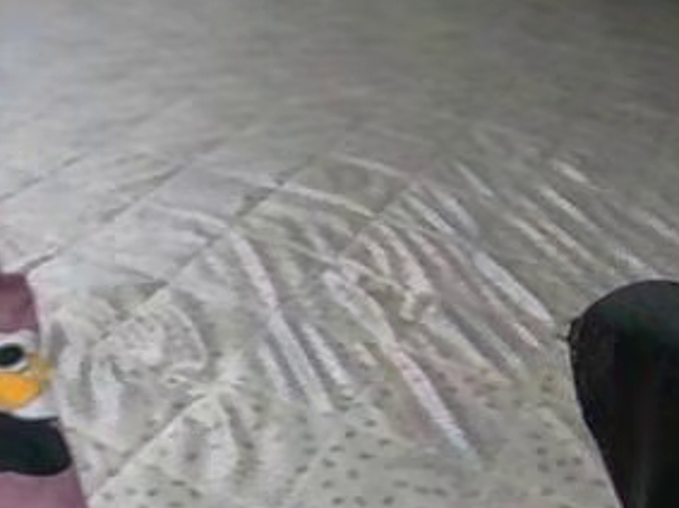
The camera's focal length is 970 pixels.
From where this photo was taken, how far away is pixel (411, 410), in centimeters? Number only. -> 67.2
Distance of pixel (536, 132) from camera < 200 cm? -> Yes
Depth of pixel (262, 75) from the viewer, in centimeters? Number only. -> 118.4
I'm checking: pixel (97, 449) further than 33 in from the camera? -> No
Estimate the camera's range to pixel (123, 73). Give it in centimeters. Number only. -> 113.5
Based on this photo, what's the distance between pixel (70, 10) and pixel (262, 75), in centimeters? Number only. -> 32.1
